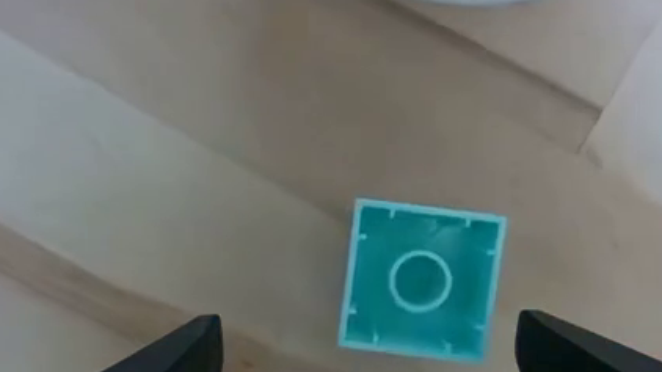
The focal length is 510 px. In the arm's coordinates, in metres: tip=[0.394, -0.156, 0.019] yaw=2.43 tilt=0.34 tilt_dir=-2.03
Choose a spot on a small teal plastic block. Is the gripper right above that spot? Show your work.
Small teal plastic block: at (424, 248)
Spot straight below the gripper: (382, 340)
Gap right in the image: about 0.009 m
Gap up in the image: about 0.020 m
Image right, in the arm's axes = (cos(yaw), sin(yaw)) = (cos(2.43), sin(2.43)) = (-0.757, 0.653)
Image up, in the arm's axes = (-sin(yaw), cos(yaw)) = (-0.653, -0.757)
Move = gap right * image right + gap up * image up = 0.009 * (-0.757, 0.653) + 0.020 * (-0.653, -0.757) = (-0.020, -0.009) m
New position = tip + move = (0.394, -0.156) + (-0.020, -0.009) = (0.374, -0.165) m
Length of the move = sqrt((-0.020)^2 + (-0.009)^2) = 0.022 m
Lined up (within 0.02 m)? 0.022 >= 0.02, so no
